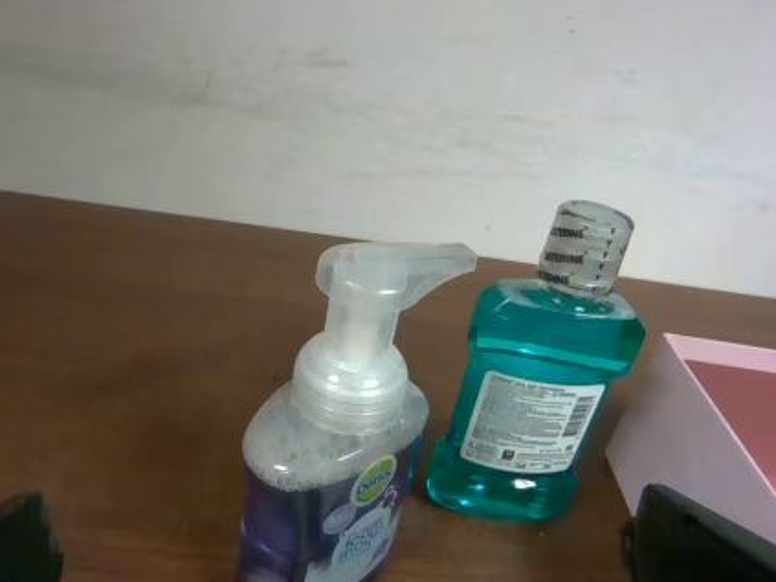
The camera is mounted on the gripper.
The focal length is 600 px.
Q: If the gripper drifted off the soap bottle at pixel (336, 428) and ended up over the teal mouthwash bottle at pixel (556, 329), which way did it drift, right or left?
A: right
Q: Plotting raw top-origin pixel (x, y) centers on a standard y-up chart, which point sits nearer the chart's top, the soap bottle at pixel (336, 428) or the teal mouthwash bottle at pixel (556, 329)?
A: the soap bottle
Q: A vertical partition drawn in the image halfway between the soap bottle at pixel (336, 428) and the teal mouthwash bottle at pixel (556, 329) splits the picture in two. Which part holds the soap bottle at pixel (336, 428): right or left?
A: left
